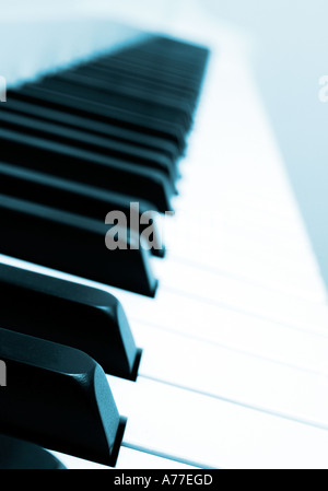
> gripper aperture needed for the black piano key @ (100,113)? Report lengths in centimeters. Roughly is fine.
1 cm
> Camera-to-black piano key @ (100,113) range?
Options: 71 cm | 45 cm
45 cm
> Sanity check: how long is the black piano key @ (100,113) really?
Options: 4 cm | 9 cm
9 cm
